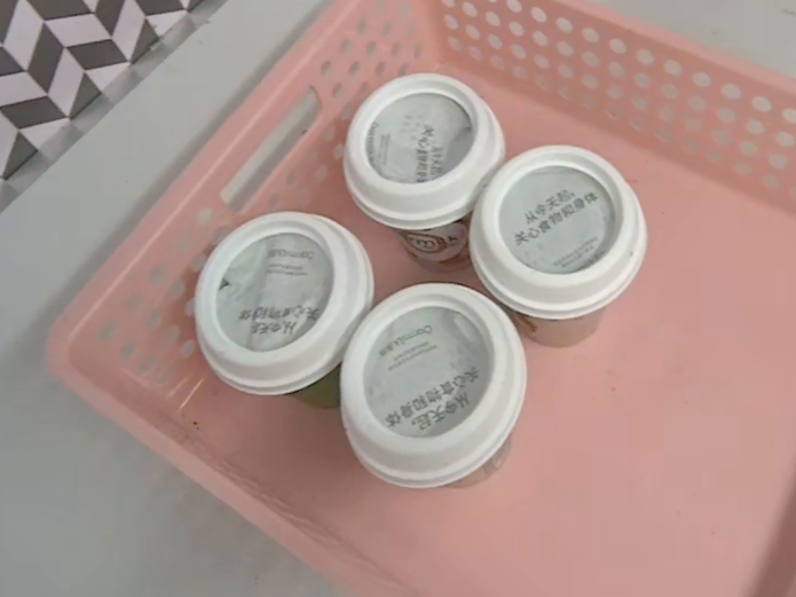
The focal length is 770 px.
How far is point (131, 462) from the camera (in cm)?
36.7
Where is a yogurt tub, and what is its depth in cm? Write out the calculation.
Position in the image: (288, 280)
Opposite edges: (200, 277), (354, 328)
Size in pixels = √((354 - 200)² + (328 - 277)²) = 162 px
Actual size ≈ 6.9 cm
Depth = focal length × actual size / size in pixels = 770 × 6.9 / 162 = 32.8 cm
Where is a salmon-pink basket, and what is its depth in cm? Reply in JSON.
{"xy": [754, 495], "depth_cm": 33.2}
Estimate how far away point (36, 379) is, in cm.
39.4
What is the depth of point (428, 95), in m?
0.36
